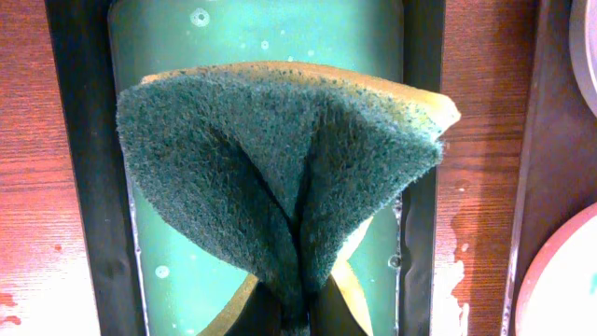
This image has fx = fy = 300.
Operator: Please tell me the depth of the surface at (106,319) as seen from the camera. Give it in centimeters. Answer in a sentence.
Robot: The surface at (106,319) appears at a camera distance of 17.1 centimeters.
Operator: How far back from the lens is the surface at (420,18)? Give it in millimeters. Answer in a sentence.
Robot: The distance between the lens and the surface at (420,18) is 160 millimeters.
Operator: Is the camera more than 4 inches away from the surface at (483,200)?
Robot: Yes
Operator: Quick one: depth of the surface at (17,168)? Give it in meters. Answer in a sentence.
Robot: The distance from the camera to the surface at (17,168) is 0.197 meters.
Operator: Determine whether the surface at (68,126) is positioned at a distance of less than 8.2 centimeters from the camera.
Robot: No
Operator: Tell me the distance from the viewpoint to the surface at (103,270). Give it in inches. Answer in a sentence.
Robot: In this image, the depth of the surface at (103,270) is roughly 6.7 inches.
